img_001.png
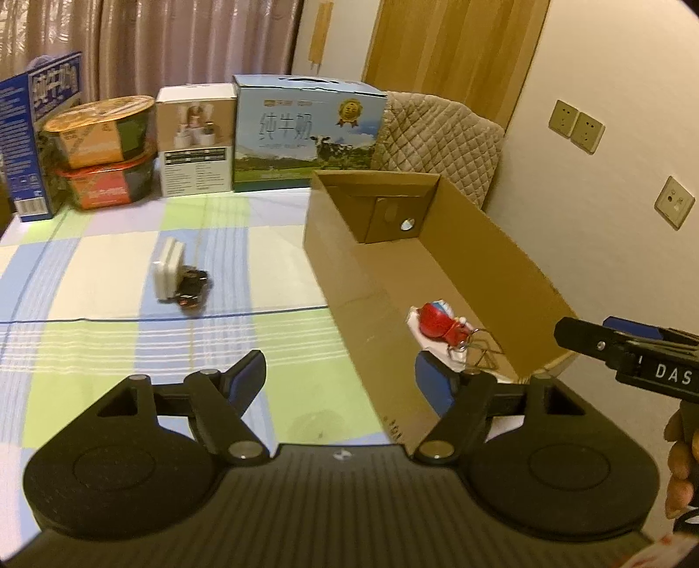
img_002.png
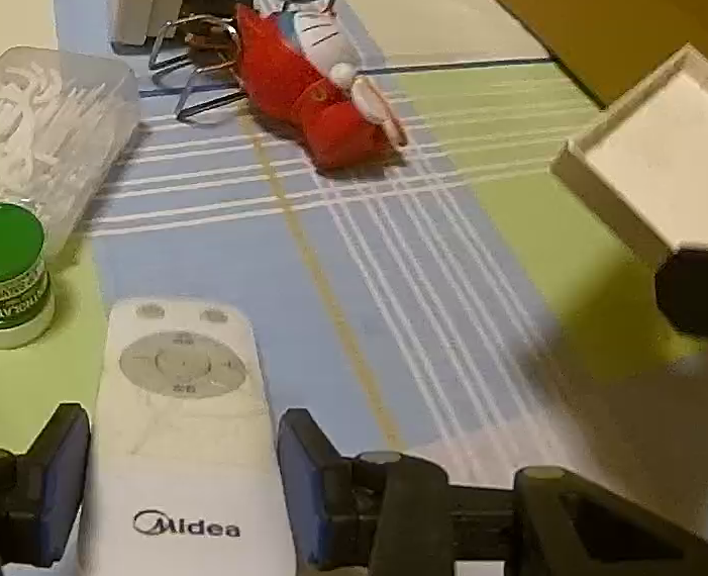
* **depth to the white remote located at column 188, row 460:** 0.132 m
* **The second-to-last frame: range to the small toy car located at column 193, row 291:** 0.365 m
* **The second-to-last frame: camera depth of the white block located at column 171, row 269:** 0.337 m
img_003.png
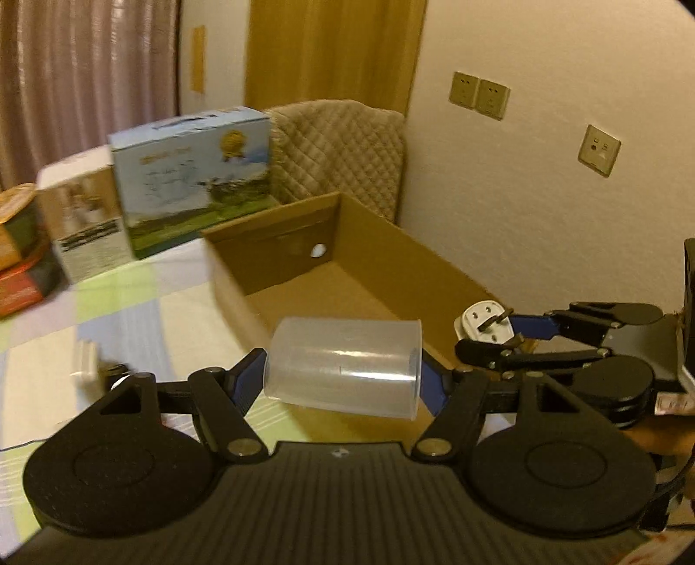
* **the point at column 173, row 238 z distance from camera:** 0.512 m
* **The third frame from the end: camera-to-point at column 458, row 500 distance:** 0.045 m
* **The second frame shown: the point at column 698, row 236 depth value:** 0.173 m
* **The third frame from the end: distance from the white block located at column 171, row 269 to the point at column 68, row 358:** 0.175 m
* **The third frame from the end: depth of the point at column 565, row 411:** 0.069 m
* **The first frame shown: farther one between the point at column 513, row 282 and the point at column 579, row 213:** The point at column 579, row 213
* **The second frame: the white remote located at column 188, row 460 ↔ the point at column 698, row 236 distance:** 0.129 m
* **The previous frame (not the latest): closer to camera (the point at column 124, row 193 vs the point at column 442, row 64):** The point at column 124, row 193
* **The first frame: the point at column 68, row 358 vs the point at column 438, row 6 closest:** The point at column 68, row 358
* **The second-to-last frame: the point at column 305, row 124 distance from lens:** 0.275 m
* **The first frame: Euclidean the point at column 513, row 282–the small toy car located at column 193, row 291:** 0.401 m
